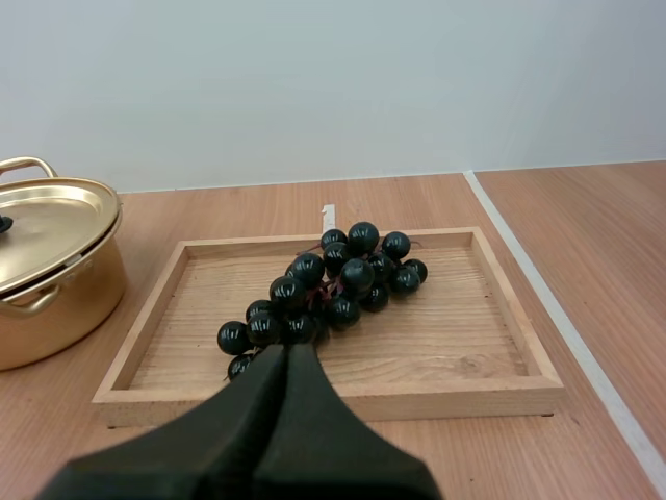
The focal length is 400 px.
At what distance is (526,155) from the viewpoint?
1.530 ft

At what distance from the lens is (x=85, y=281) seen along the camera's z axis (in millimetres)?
278

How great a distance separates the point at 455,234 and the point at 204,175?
30.2 centimetres

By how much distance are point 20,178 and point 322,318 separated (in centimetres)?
45.3

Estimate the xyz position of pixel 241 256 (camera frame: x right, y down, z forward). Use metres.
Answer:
(-0.083, 0.003, 0.352)

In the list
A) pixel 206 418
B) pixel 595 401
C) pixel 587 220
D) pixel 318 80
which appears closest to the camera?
pixel 206 418

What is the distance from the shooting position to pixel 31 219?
0.966 ft

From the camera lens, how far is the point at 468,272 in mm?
318

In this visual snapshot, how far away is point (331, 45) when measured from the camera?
39.5 centimetres

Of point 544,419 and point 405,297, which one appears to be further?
point 405,297

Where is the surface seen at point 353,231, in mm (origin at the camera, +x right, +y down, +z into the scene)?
(10, -15, 271)

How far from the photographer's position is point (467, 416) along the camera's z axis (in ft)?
0.751

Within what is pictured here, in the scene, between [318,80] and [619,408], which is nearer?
[619,408]

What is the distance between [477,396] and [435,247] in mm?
150

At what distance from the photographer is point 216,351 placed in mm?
269

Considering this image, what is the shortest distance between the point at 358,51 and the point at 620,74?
273 mm

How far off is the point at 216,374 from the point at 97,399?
0.218 feet

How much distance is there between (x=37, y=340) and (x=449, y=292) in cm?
28.8

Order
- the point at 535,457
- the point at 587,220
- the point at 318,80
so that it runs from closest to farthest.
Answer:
the point at 535,457 → the point at 587,220 → the point at 318,80

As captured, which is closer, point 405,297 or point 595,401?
point 595,401

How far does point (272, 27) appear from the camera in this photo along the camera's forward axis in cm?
38.5

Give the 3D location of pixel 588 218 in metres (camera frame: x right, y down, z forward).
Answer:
(0.240, -0.034, 0.383)

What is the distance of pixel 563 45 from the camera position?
396 mm
